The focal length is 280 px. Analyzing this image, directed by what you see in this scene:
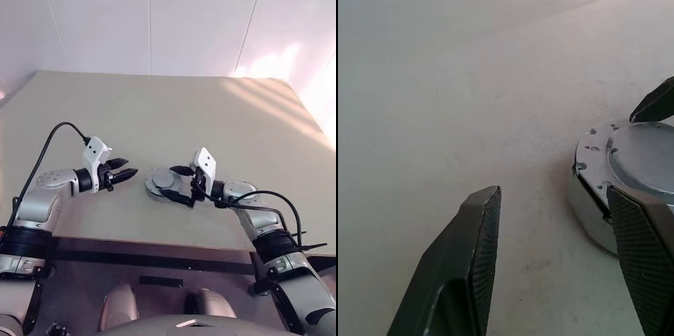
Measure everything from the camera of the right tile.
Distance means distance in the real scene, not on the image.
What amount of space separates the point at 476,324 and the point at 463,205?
31 millimetres

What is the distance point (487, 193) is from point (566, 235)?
0.090 m

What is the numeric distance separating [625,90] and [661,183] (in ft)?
0.548

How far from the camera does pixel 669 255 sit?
0.191 ft

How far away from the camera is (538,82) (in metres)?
0.277

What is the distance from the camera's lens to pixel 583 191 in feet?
0.484

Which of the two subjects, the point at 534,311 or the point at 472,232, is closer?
the point at 472,232

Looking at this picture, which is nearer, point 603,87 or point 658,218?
point 658,218

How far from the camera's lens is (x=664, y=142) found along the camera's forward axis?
0.164 metres

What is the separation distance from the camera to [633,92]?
0.272 metres

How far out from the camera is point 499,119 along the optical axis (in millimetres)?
235

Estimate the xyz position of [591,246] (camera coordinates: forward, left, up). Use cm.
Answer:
(16.0, -5.1, -4.7)

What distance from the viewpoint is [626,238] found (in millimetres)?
83

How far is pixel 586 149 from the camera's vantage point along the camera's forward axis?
0.535ft

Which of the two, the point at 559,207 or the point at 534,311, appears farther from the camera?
the point at 559,207

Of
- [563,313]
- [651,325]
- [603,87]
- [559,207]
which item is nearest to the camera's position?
[651,325]

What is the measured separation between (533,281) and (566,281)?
0.058ft

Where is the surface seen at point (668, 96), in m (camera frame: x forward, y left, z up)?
(0.178, -0.110, 0.048)

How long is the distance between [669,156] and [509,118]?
0.129 metres

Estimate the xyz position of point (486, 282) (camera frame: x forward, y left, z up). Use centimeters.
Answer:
(7.2, 0.5, -3.0)

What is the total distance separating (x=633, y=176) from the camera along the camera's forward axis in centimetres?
14.0

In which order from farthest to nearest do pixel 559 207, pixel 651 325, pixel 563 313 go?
pixel 559 207
pixel 563 313
pixel 651 325

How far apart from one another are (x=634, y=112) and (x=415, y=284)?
0.172 metres
